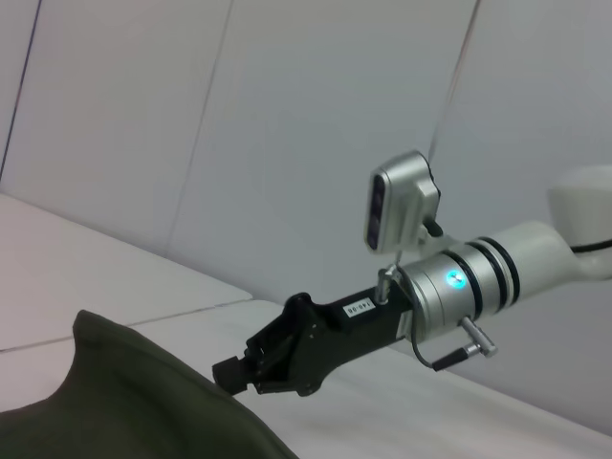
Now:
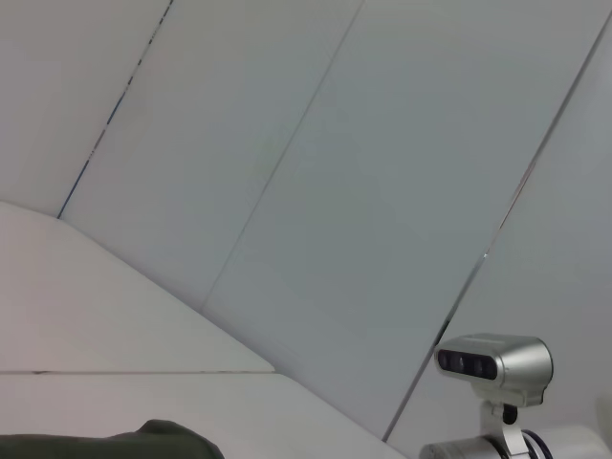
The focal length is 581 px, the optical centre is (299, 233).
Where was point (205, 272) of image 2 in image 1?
[161, 215]
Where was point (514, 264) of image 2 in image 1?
[468, 140]
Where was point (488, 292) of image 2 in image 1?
[447, 173]
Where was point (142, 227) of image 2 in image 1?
[85, 183]
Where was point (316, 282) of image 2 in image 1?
[275, 202]
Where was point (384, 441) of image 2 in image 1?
hidden
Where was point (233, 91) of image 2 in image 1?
[145, 17]
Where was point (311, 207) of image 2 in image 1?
[254, 126]
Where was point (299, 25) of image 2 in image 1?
out of view
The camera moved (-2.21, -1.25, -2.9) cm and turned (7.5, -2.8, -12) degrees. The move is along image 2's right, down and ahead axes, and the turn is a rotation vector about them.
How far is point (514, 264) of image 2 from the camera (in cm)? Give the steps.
Match in image 1: (468, 140)
Lens distortion: small
Corrected for the turn = (468, 140) rotated by (-7.5, 2.8, 12) degrees = (505, 256)
Disparity in x = 505 − 514 = -9 px, too small to triangulate
Depth ≈ 82.0 cm
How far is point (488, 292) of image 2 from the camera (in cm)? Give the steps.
Match in image 1: (447, 173)
Lens distortion: small
Corrected for the turn = (447, 173) rotated by (-7.5, 2.8, 12) degrees = (479, 284)
Disparity in x = 479 − 488 = -9 px, too small to triangulate
Depth ≈ 82.9 cm
